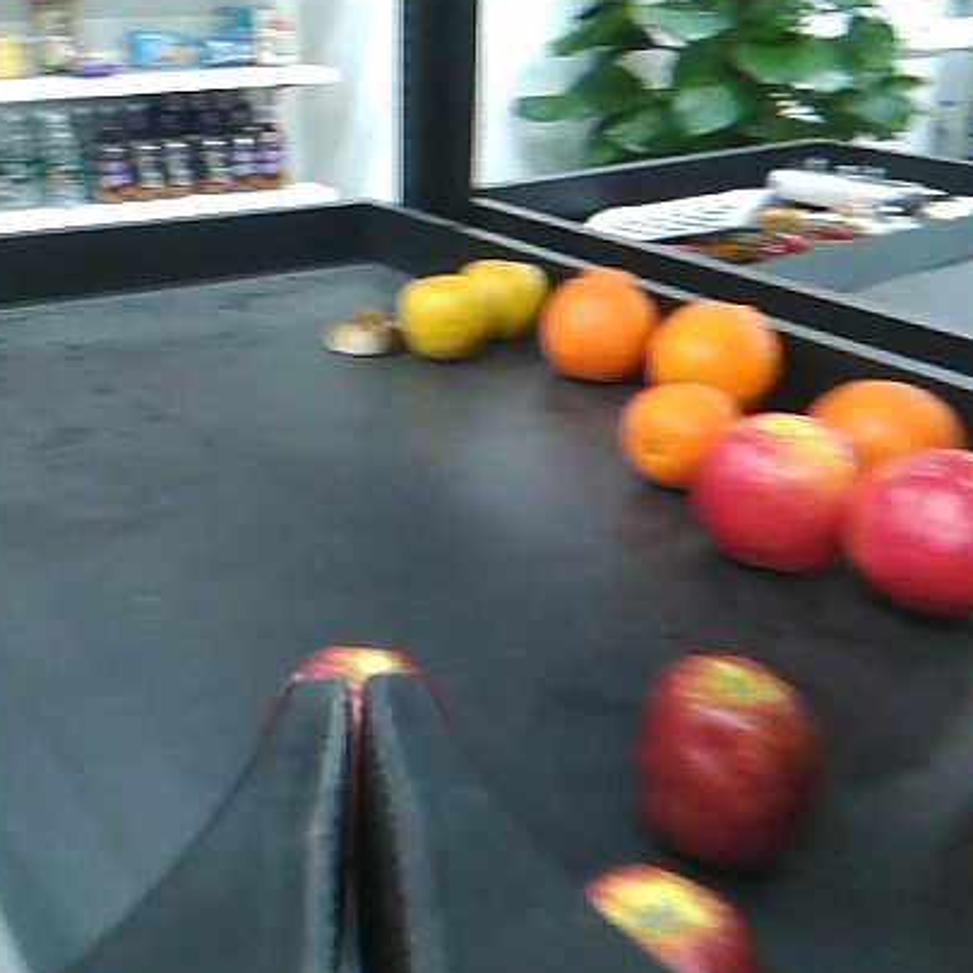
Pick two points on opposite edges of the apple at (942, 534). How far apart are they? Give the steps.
Physical size ≈ 9.2 cm
Edges: (942, 450), (942, 616)
Size in the image = 616 - 450 = 166 px
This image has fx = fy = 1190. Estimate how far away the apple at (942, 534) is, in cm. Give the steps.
Distance from the camera = focal length * physical size / size in the image = 1190 * 9.2 / 166 = 66.0 cm
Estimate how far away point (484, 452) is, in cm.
90.0
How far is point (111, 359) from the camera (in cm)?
107.8
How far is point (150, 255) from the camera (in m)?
1.290
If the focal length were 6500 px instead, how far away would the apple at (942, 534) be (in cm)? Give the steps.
Distance from the camera = focal length * physical size / size in the image = 6500 * 9.2 / 166 = 360.2 cm
